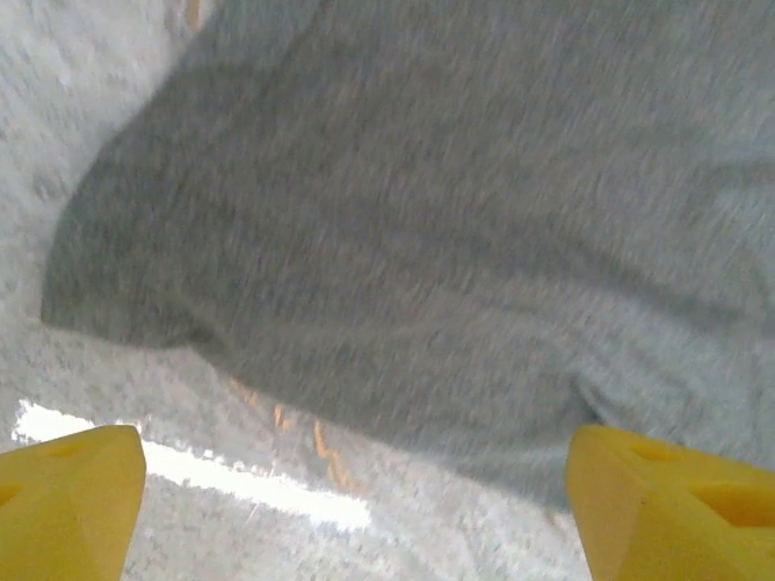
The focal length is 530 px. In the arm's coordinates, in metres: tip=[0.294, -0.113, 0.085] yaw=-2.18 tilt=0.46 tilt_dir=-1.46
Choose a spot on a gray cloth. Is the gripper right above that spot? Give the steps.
Gray cloth: pixel (449, 200)
Going straight down, the gripper lands at: (272, 342)
Gap right in the picture ≈ 0.058 m
Gap up in the picture ≈ 0.041 m
Picture right, in the arm's axes = (cos(yaw), sin(yaw)) = (cos(-2.18), sin(-2.18)) = (-0.572, -0.820)
Picture up, in the arm's axes = (-sin(yaw), cos(yaw)) = (0.820, -0.572)
Move = gap right × picture right + gap up × picture up = 0.058 × (-0.572, -0.820) + 0.041 × (0.820, -0.572) = (0.000, -0.071) m
New position = tip + move = (0.294, -0.113) + (0.000, -0.071) = (0.294, -0.184) m
Length of the move = √(0.000² + (-0.071)²) = 0.071 m
Lined up (within 0.02 m)? 0.071 ≥ 0.02, so no
